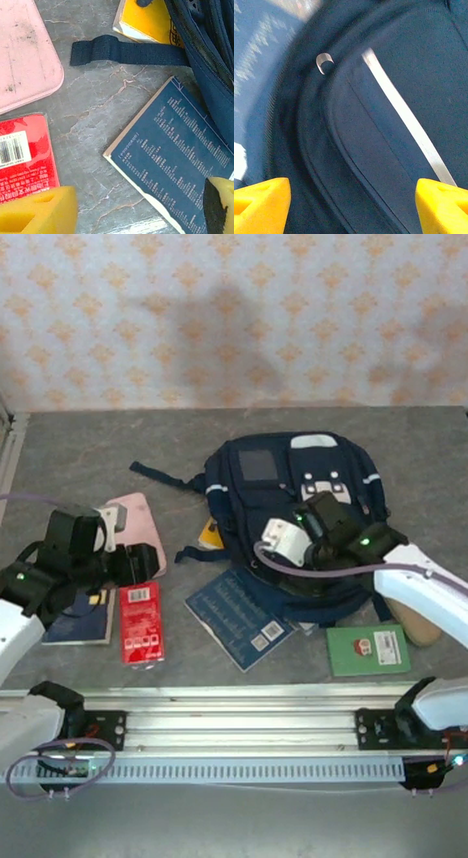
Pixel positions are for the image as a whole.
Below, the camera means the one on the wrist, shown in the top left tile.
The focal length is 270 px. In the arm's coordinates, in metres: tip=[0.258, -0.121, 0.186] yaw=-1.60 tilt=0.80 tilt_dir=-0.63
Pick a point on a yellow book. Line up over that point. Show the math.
Yellow book: pixel (143, 15)
Going straight down, the gripper lands at: (49, 163)
Error right in the image ≈ 0.092 m
Error up in the image ≈ 0.156 m
Image right, in the arm's axes = (cos(yaw), sin(yaw)) = (cos(-1.60), sin(-1.60)) = (-0.029, -1.000)
Image up, in the arm's axes = (-sin(yaw), cos(yaw)) = (1.000, -0.029)
Move = error right * image right + error up * image up = 0.092 * (-0.029, -1.000) + 0.156 * (1.000, -0.029) = (0.153, -0.097) m
Goal = tip + move = (0.258, -0.121) + (0.153, -0.097) = (0.411, -0.218) m
Length of the move = sqrt(0.153^2 + (-0.097)^2) = 0.181 m
Already lined up (within 0.02 m)? 0.181 >= 0.02, so no
